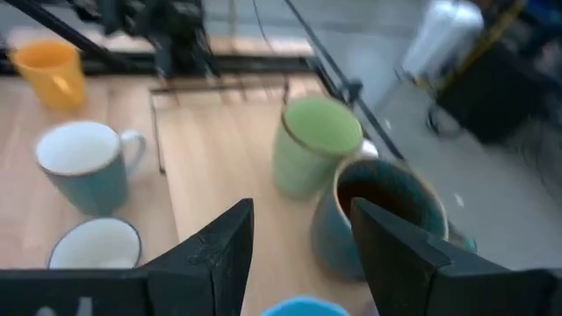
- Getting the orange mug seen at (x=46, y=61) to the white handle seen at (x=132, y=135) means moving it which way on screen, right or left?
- Right.
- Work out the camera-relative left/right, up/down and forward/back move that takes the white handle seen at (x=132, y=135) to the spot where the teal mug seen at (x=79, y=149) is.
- Left by 4.0 cm / down by 2.2 cm / back by 5.3 cm.
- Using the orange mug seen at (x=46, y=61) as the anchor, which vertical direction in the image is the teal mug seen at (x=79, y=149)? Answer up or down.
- Down.
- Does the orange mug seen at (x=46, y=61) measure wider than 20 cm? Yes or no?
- No.
